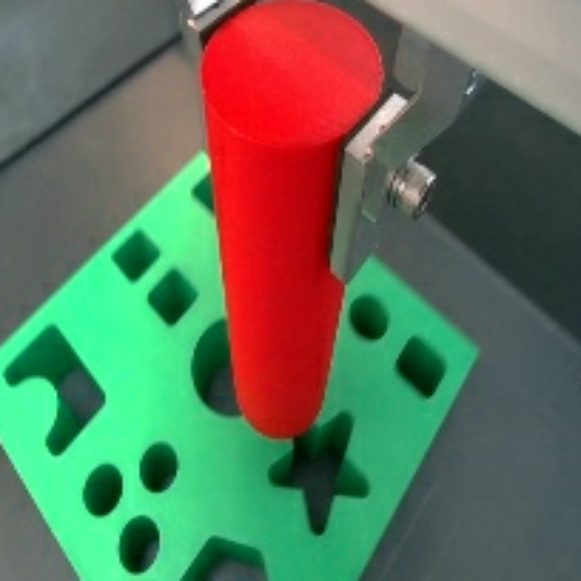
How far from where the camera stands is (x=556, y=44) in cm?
6.6

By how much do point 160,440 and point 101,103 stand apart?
0.301 meters

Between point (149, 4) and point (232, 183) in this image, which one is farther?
point (149, 4)

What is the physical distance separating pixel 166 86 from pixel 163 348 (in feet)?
0.853

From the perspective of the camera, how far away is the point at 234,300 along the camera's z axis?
6.30 inches

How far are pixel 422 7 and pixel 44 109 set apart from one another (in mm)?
435

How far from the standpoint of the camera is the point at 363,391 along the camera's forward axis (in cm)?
27.3

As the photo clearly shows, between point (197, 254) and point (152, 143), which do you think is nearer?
point (197, 254)

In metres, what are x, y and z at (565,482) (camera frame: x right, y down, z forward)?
(0.183, 0.096, 0.307)

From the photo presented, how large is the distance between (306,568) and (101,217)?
0.900 feet

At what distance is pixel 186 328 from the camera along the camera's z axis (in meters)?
0.283

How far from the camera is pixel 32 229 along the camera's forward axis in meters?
0.368

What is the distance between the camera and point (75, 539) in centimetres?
22.8

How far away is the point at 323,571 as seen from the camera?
230 mm

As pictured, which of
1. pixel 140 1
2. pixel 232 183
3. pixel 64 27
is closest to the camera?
pixel 232 183

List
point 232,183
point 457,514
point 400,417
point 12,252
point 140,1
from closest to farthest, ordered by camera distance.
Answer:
1. point 232,183
2. point 400,417
3. point 457,514
4. point 12,252
5. point 140,1

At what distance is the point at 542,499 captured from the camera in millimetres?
301

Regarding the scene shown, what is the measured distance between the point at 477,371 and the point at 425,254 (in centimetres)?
8.3

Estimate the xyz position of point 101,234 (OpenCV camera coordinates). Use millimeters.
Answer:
(-162, -36, 369)

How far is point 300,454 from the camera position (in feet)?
0.982

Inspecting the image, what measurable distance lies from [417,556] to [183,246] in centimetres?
21.5

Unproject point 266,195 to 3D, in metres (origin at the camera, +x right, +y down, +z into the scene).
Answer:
(-0.006, -0.019, 0.117)
